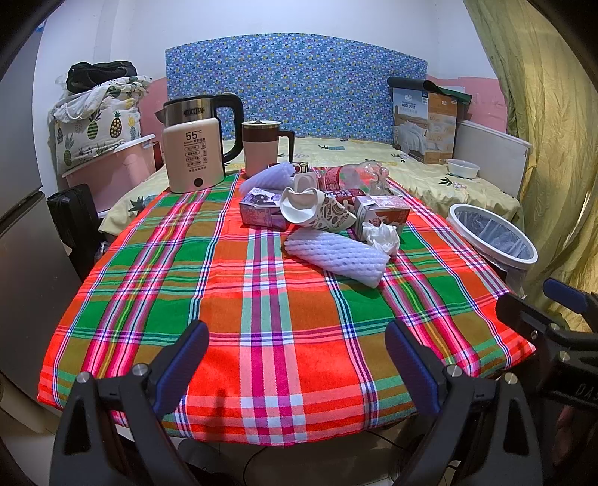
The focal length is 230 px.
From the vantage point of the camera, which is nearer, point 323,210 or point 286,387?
point 286,387

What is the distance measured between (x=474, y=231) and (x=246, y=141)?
603mm

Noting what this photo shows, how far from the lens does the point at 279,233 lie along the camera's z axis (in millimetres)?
306

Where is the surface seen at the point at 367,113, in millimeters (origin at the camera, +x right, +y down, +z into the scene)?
(526, -1056, 1386)

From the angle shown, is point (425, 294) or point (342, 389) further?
point (425, 294)

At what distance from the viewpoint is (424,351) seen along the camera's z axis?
0.078 meters

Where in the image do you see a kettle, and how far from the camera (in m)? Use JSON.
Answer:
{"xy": [194, 149], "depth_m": 0.413}

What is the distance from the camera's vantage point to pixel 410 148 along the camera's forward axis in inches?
51.73

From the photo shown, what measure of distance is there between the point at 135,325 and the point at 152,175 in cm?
97.4

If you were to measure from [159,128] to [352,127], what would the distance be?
4.538ft

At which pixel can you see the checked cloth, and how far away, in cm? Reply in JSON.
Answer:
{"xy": [261, 298], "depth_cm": 21.0}

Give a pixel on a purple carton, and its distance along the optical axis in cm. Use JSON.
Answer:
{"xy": [261, 211], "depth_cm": 30.5}

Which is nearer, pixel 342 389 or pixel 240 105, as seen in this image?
pixel 342 389

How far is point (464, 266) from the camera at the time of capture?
9.98 inches

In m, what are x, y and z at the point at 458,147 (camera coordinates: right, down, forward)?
(1.149, -0.775, 1.191)

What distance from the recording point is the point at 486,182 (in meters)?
0.963

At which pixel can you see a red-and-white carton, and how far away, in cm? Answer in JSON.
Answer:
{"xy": [381, 217], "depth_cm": 28.0}

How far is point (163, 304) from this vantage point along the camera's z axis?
0.198 m

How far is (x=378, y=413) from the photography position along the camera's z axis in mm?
127

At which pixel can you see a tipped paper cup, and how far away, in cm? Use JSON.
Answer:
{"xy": [317, 211], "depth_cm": 23.7}

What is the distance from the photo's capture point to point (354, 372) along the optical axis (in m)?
0.151

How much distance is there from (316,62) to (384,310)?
1660 millimetres

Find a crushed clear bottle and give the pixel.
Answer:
(355, 175)
